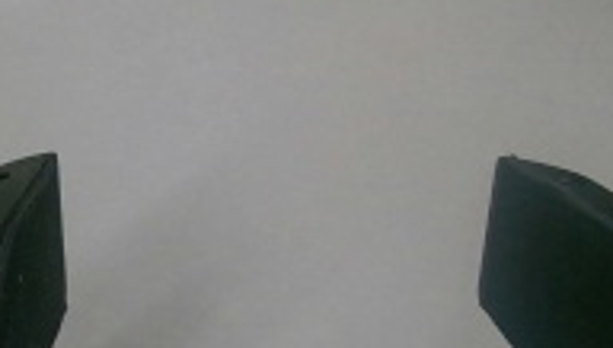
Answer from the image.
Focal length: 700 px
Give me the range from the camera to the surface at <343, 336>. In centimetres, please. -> 17.0 centimetres
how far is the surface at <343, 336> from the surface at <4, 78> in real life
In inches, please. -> 4.2 inches
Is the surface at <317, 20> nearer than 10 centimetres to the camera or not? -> no
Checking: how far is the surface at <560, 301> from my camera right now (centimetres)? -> 9.4 centimetres
